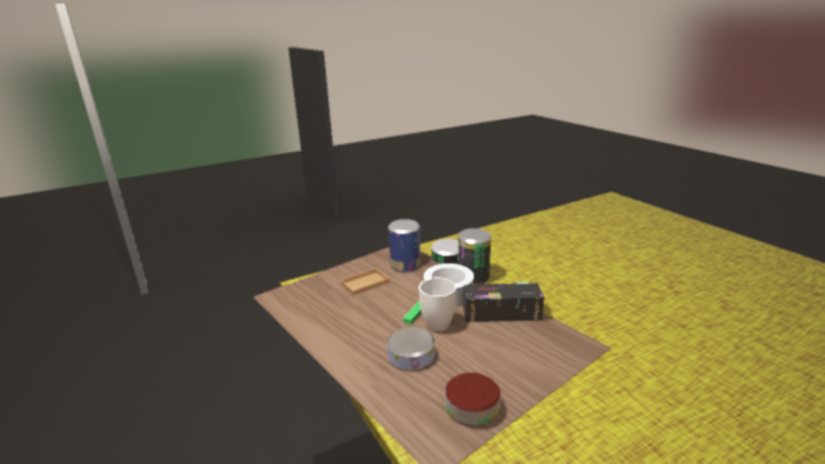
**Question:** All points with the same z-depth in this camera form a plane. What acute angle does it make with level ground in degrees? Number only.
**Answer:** 66

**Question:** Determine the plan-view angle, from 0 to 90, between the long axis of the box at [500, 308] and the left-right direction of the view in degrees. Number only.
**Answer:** 0

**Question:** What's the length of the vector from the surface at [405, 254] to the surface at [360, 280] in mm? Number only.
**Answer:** 121

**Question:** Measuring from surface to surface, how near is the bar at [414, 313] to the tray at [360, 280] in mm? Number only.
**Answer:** 115

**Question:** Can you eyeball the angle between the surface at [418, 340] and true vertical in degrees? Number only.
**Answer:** 90

